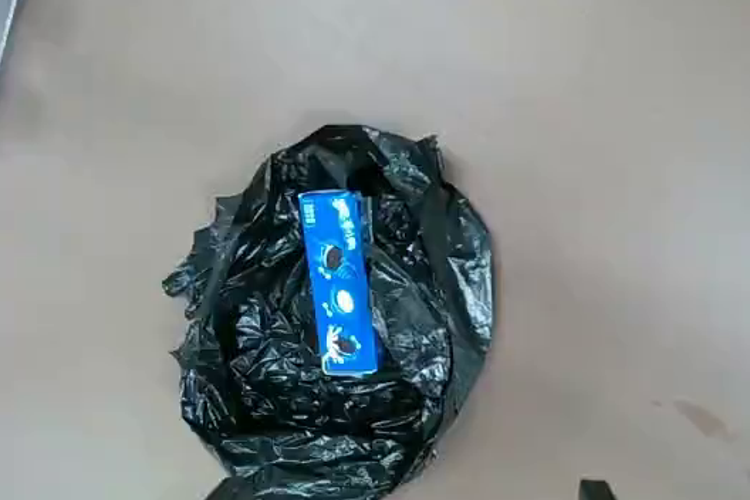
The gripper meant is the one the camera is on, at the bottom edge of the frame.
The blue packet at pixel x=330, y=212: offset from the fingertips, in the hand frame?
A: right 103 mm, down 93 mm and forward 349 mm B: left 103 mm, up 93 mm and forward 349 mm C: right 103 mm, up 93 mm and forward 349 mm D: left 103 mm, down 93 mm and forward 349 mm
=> B
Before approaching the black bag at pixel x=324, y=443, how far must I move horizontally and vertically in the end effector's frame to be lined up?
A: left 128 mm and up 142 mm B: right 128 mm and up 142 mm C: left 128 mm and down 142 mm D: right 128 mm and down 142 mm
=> C
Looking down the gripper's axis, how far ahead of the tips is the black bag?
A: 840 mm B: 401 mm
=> B
